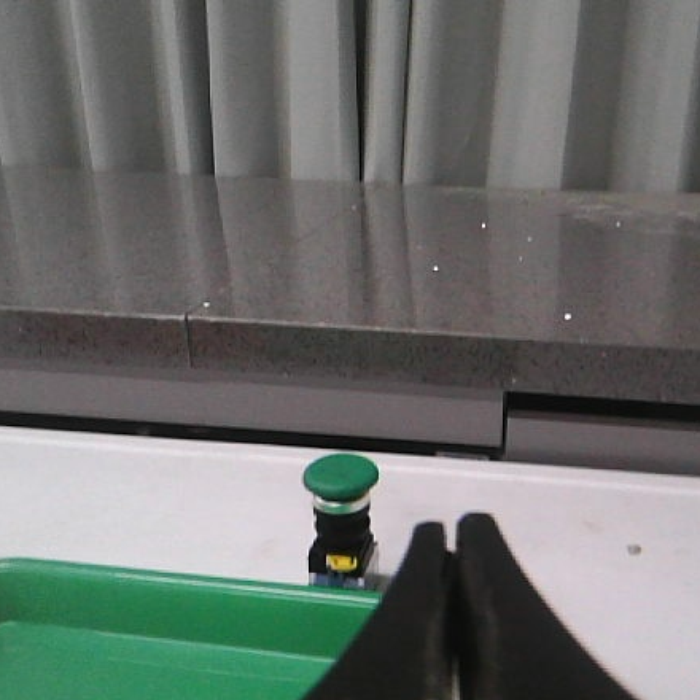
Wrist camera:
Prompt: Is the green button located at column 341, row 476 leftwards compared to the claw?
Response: yes

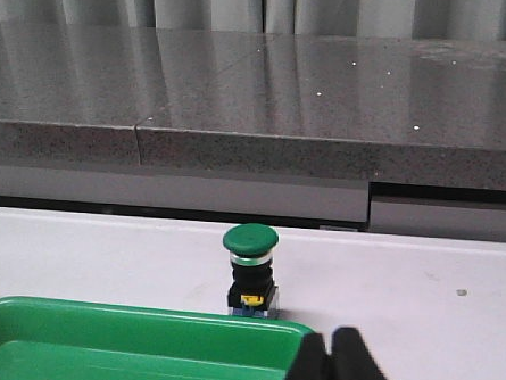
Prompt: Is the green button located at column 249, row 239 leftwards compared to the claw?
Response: yes

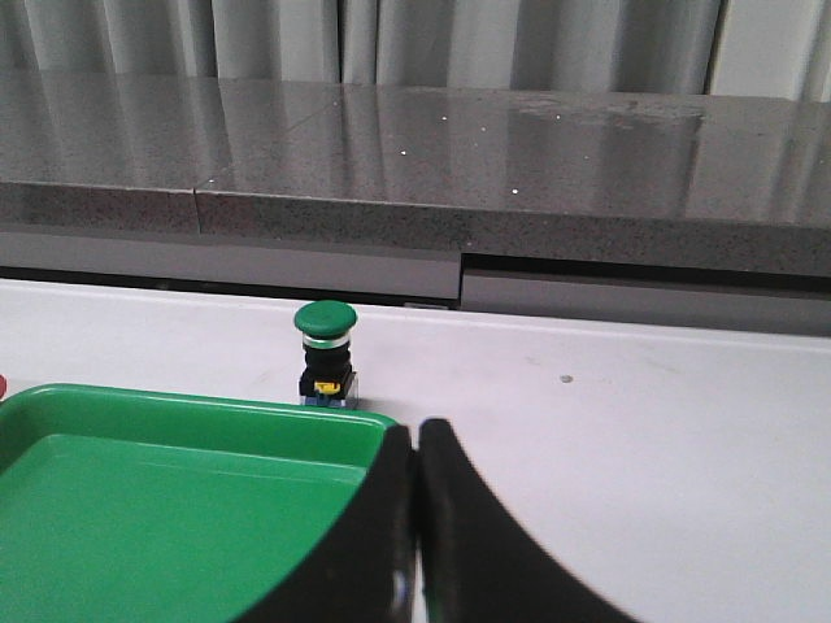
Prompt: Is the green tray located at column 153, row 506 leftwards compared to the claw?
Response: yes

